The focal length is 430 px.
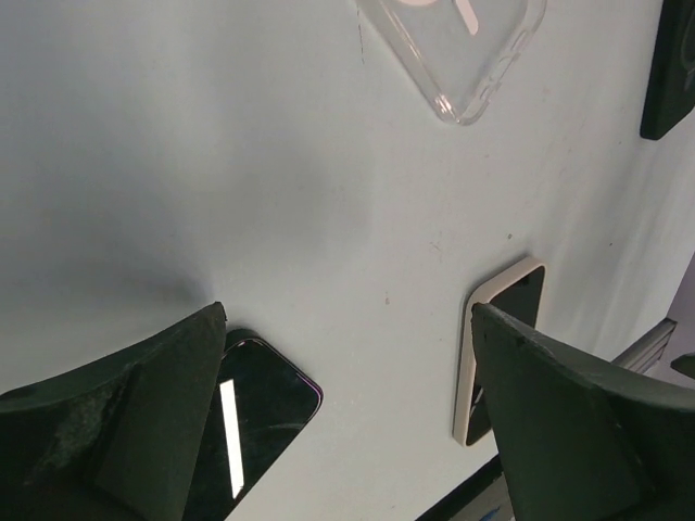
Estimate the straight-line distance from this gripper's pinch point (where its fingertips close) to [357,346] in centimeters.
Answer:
7.2

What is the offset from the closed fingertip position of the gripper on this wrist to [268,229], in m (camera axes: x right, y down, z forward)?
(-0.029, -0.030, 0.007)

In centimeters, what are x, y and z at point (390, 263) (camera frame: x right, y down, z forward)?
(1.9, 0.0, 20.8)

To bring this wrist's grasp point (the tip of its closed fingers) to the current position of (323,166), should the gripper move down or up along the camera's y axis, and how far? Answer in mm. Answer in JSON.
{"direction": "up", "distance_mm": 55}

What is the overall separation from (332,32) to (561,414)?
133 millimetres

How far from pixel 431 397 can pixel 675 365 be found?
0.208 metres

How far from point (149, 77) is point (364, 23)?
0.253ft

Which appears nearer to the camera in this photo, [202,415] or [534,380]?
[534,380]

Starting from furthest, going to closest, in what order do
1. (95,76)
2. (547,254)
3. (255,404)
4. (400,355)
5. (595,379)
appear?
1. (547,254)
2. (400,355)
3. (255,404)
4. (95,76)
5. (595,379)

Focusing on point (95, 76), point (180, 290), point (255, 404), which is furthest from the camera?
point (255, 404)

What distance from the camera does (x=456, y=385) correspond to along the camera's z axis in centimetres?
30.4

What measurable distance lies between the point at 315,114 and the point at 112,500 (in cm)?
12.6

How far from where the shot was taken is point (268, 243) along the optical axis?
0.159 meters

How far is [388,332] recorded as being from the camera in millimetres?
229

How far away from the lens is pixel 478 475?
0.416 metres

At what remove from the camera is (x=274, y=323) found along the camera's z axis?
0.176 meters

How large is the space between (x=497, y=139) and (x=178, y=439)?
7.97 inches

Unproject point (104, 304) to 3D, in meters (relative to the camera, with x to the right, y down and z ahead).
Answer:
(-0.076, 0.013, 0.130)

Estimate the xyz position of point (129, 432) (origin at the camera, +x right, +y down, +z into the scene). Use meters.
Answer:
(-0.045, 0.034, 0.086)

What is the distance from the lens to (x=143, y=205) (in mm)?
126

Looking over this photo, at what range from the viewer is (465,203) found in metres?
0.228

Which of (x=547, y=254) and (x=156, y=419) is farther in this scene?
(x=547, y=254)

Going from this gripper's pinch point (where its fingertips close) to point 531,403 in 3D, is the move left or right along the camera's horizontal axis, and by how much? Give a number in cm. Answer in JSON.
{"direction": "right", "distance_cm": 4.4}

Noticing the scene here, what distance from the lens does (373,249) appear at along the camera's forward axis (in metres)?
0.197

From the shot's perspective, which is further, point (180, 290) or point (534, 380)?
point (180, 290)

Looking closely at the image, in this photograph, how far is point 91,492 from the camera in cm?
7.4

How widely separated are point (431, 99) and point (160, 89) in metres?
0.113
